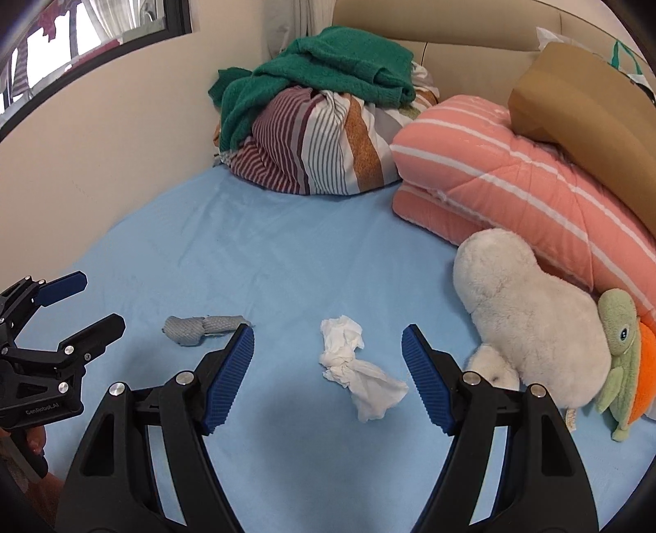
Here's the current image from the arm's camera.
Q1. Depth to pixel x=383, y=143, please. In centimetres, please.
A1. 43.7 centimetres.

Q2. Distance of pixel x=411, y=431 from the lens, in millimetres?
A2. 202 millimetres.

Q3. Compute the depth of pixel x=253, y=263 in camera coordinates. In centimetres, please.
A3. 38.5 centimetres.

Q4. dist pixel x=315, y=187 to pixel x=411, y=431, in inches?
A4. 17.6 inches.

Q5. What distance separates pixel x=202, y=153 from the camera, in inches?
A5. 26.9 inches.

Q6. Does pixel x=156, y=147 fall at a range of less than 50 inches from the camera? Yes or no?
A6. Yes.

